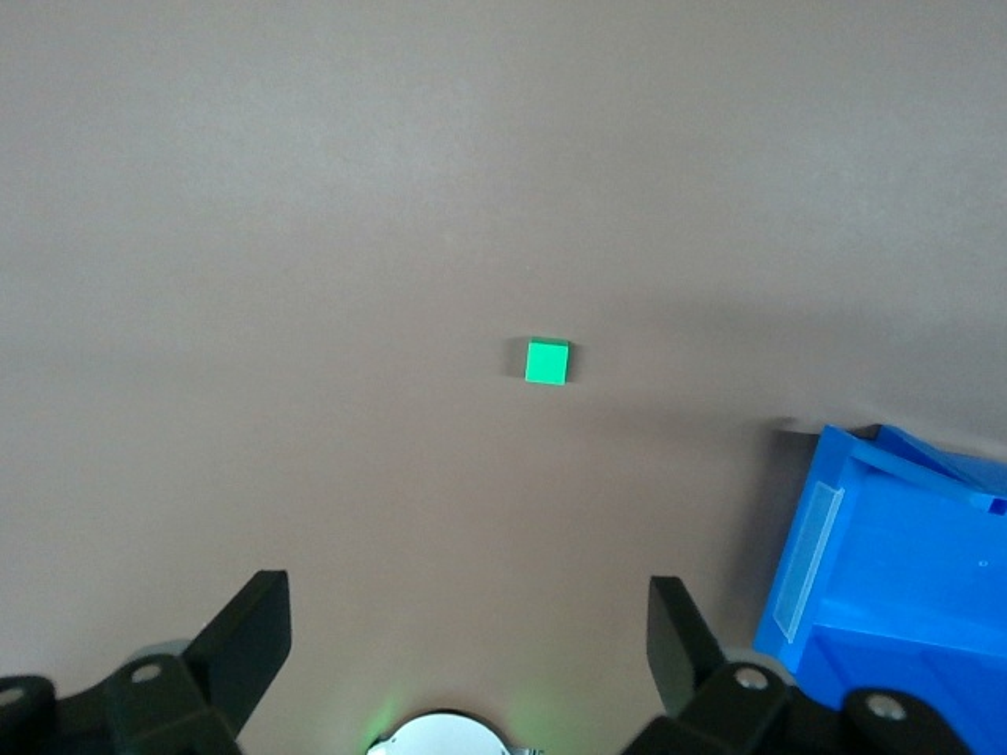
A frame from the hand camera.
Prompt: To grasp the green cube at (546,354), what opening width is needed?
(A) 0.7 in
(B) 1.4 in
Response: B

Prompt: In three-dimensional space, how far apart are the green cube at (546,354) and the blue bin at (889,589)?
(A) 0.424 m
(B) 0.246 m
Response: A

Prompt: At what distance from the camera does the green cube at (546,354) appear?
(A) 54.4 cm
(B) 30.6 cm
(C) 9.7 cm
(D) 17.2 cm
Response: A

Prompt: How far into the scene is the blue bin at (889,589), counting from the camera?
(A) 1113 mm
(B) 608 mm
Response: B

